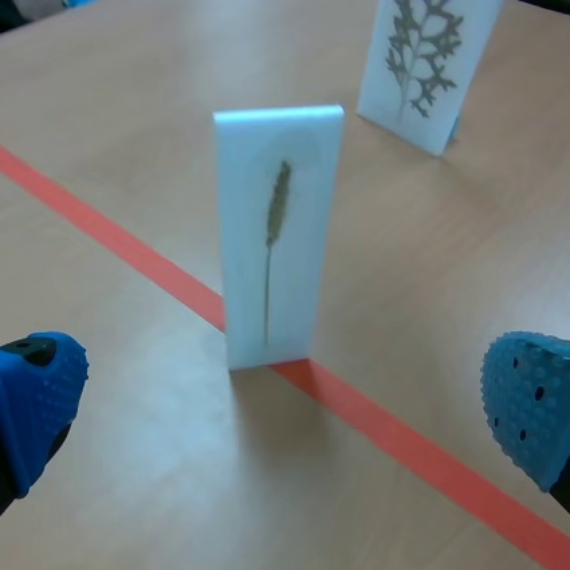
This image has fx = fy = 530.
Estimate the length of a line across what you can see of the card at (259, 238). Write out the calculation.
True size ~ 4.7 cm
Edges: (222, 240), (325, 235)
Apparent size = sqrt((325 - 222)**2 + (240 - 235)**2) = 103 px
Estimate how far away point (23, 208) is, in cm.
37.7
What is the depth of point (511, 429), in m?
0.102
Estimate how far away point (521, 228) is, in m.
0.371
